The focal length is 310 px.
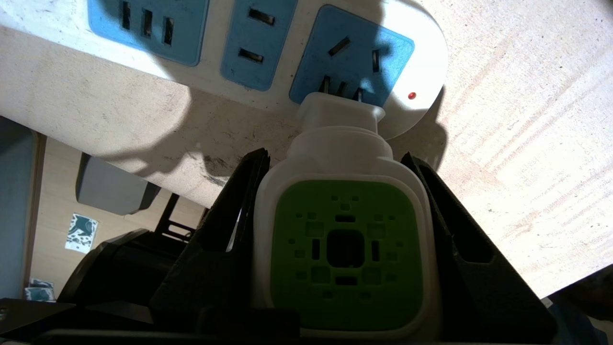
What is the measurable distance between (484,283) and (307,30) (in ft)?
0.352

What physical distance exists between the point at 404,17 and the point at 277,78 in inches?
2.26

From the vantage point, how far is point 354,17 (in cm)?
12.2

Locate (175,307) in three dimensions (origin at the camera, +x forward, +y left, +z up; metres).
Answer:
(0.069, 0.030, -0.030)

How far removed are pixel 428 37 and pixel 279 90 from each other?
0.066 meters

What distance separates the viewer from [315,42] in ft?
0.417

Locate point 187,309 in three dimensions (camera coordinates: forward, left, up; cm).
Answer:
(6.9, 2.7, -3.1)

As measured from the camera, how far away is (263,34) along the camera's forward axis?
0.127 m

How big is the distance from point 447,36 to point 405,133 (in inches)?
1.79

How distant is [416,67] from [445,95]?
22 millimetres

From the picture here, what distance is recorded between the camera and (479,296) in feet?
0.232

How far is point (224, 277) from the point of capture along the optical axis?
7.7cm

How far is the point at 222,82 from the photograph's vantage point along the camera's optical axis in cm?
14.0

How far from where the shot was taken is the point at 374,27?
0.122 metres

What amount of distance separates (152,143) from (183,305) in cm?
12.2

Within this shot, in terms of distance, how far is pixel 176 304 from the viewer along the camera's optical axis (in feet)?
0.229

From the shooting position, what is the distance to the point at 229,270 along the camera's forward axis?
0.258ft

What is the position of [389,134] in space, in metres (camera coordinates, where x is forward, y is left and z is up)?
(0.144, -0.038, 0.018)
